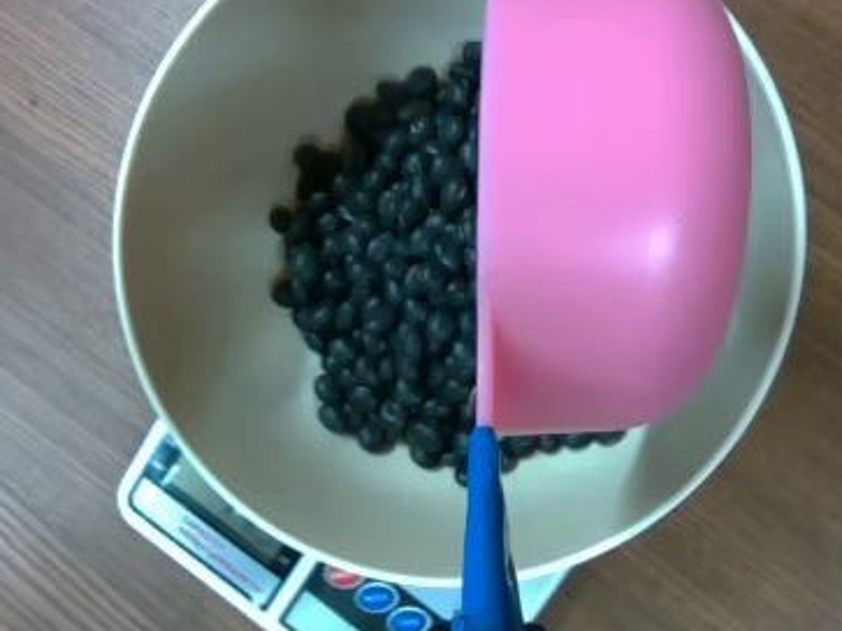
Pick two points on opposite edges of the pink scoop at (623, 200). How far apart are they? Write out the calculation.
True span ≈ 4.0 cm
Opposite edges: (478, 200), (748, 200)
Apparent span = 748 − 478 = 270 px
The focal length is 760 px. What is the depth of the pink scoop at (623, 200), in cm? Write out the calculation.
Distance from the camera = focal length × true span / apparent span = 760 × 4.0 / 270 = 11.3 cm
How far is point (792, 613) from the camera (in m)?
0.271
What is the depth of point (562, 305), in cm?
11.1
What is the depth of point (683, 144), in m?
0.106
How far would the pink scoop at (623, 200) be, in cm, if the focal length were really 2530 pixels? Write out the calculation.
Distance from the camera = focal length × true span / apparent span = 2530 × 4.0 / 270 = 37.5 cm
